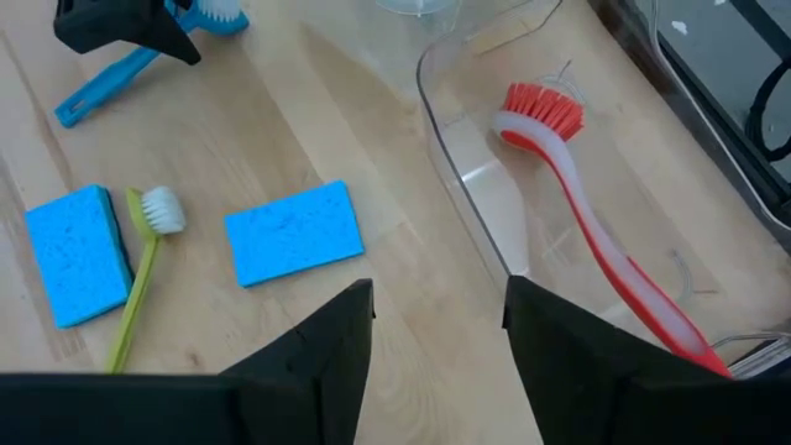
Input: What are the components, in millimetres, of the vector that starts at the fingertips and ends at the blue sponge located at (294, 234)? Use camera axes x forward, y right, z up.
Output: (212, -92, 12)
